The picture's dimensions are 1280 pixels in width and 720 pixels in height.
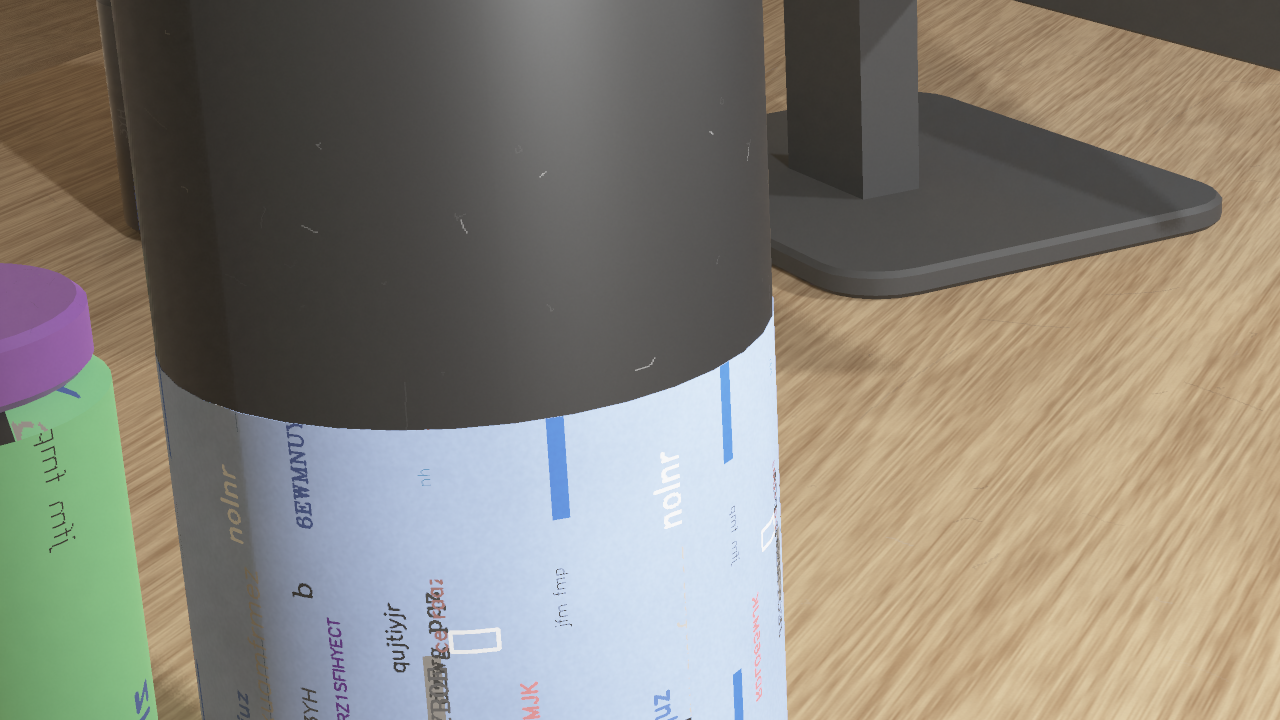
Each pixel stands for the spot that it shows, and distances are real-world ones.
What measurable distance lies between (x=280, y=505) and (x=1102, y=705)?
28.4 centimetres

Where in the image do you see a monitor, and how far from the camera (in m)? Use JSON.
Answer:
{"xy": [969, 159], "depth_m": 0.944}

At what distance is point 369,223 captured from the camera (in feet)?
0.963

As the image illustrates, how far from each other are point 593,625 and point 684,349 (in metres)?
0.038

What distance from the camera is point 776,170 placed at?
943mm

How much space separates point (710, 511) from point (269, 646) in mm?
62

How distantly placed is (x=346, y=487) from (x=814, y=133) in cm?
63.2

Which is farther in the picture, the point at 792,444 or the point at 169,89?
the point at 792,444

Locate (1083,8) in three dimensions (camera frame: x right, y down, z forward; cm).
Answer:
(14.8, -11.7, 79.8)

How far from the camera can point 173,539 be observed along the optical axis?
0.659m

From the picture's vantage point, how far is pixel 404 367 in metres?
0.300

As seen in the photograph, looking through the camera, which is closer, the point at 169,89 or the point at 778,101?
the point at 169,89

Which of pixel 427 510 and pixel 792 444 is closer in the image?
pixel 427 510

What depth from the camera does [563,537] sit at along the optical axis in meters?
0.310

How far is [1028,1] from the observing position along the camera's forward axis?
82.5 cm

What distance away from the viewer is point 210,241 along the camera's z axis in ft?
1.000

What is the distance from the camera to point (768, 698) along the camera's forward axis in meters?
0.346

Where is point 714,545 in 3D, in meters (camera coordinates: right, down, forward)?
(0.010, 0.025, 0.325)
